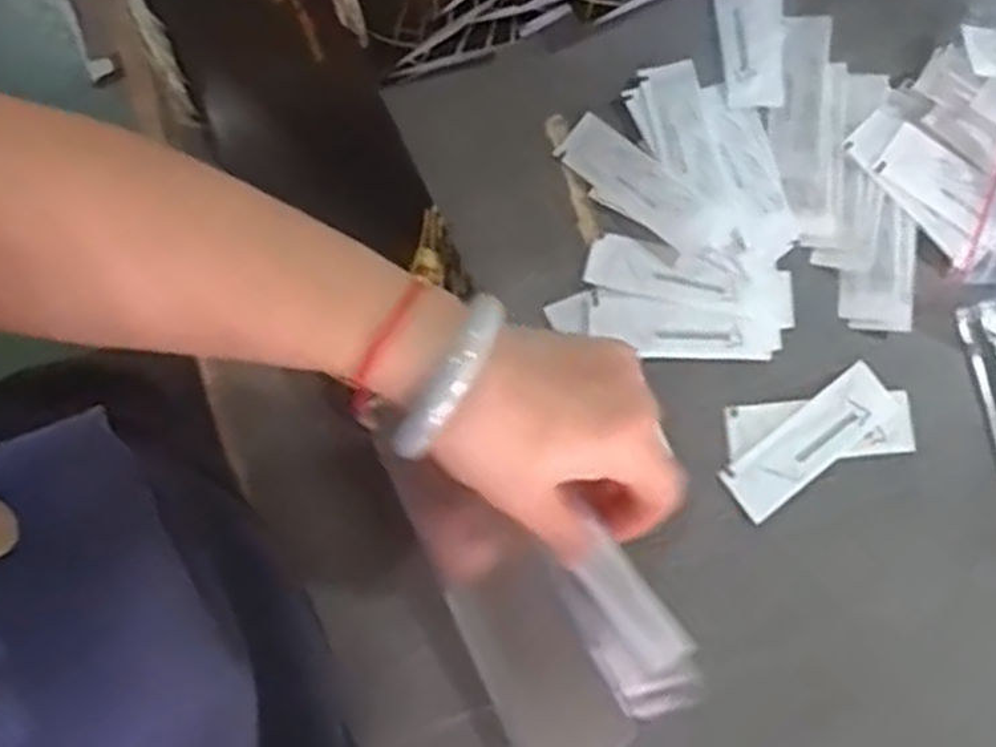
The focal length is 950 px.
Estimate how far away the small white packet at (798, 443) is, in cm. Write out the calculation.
Edge pixels: (734, 501), (887, 389)
Real size ≈ 9.5 cm
Apparent size = √((887 - 734)² + (501 - 389)²) = 190 px
Distance = focal length × real size / apparent size = 950 × 9.5 / 190 = 47.5 cm
